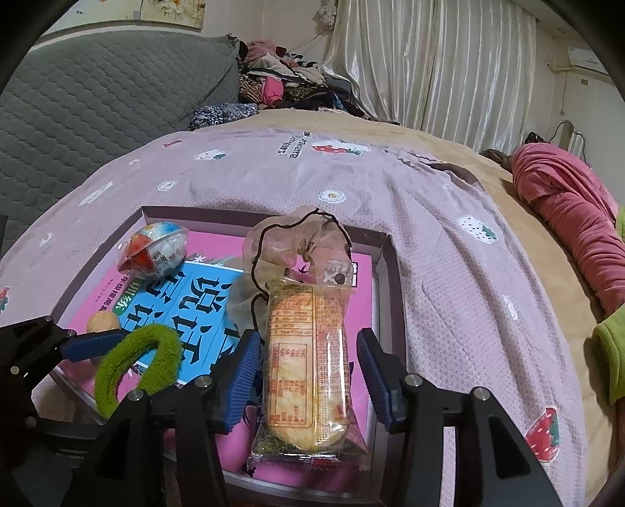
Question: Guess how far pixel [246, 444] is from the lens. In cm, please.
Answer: approximately 11.7cm

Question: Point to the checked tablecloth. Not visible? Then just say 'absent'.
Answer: absent

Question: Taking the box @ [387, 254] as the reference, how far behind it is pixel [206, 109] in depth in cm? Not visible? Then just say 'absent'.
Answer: approximately 64.8cm

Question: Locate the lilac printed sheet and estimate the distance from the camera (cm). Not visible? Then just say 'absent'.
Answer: [449, 254], 25.1cm

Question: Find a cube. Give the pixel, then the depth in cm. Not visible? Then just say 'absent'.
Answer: absent

